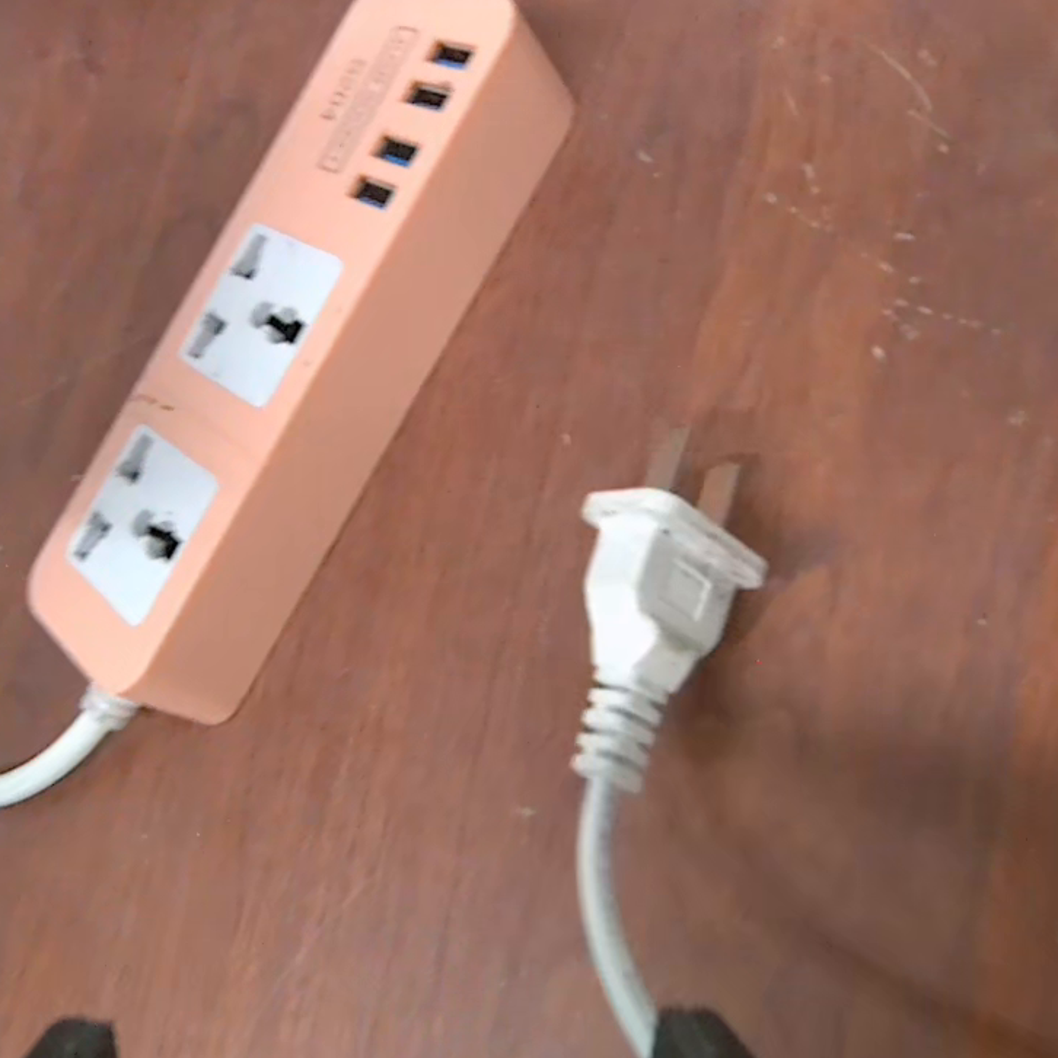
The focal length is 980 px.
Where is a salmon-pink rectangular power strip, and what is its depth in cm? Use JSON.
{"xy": [430, 117], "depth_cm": 20.2}
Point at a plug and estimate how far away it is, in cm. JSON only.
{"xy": [663, 579], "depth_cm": 15.5}
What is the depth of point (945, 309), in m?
0.166
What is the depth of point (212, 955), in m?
0.207
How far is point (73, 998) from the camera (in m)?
0.225
